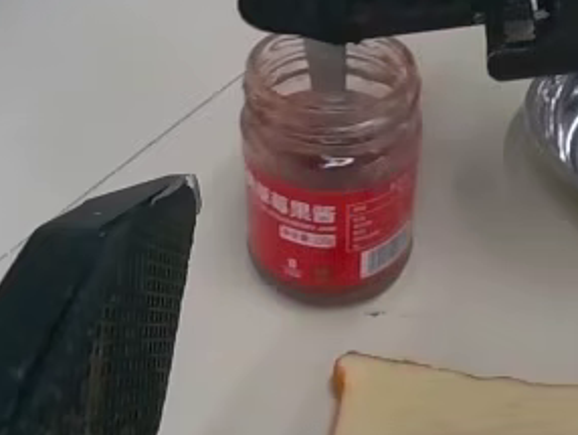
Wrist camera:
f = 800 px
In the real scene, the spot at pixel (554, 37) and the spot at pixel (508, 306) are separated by 9.8 cm, point to point.
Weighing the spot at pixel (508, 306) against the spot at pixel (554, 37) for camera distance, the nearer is the spot at pixel (554, 37).
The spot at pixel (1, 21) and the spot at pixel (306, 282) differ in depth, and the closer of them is the spot at pixel (306, 282).
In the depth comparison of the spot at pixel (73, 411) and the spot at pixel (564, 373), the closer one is the spot at pixel (73, 411).
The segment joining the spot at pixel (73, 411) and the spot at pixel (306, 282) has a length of 19.5 cm.
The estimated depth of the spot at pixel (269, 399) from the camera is 24.4 cm.
